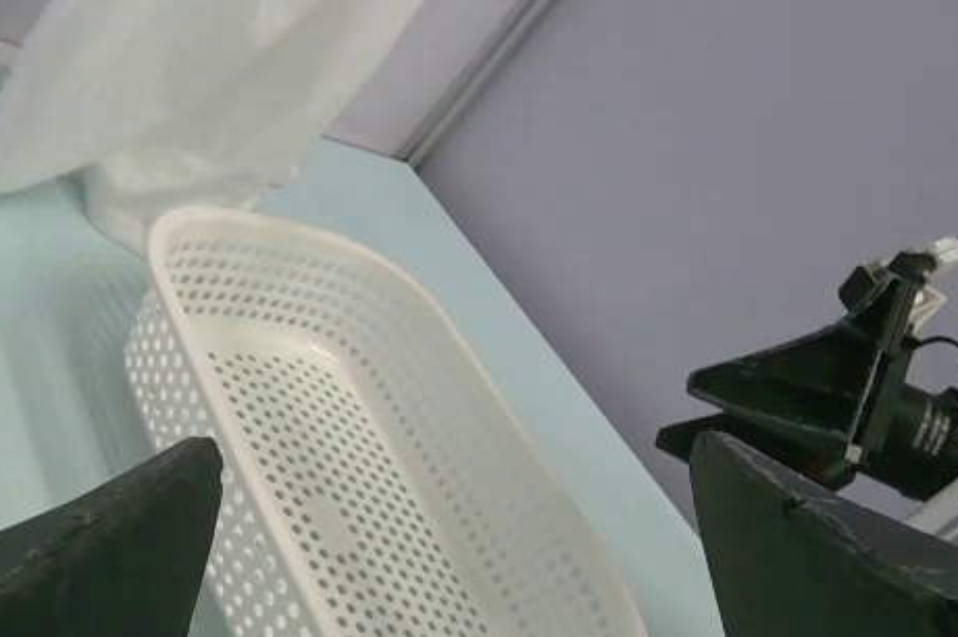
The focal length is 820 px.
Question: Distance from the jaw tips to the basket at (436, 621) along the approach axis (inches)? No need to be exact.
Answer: 4

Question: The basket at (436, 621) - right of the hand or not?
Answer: No

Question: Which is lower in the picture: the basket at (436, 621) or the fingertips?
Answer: The basket at (436, 621)

